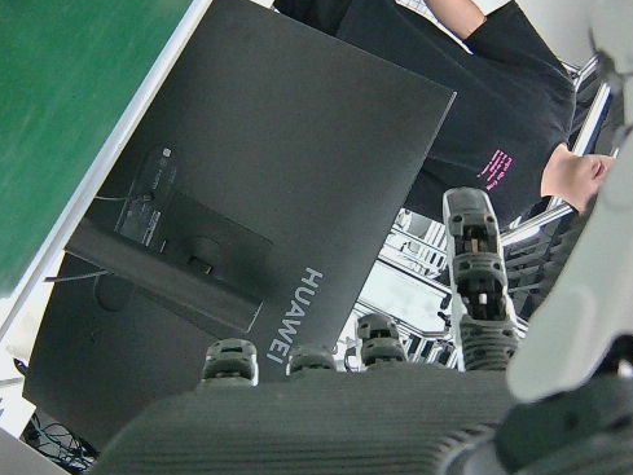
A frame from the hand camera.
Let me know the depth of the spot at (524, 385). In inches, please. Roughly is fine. roughly 3 in
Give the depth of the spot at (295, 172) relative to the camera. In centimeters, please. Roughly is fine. roughly 59 cm
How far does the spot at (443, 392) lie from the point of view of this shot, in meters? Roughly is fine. roughly 0.10 m
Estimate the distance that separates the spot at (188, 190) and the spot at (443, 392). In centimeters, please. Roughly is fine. roughly 55 cm
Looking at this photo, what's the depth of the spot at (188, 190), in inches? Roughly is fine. roughly 24 in
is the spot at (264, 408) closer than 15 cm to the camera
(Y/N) Y
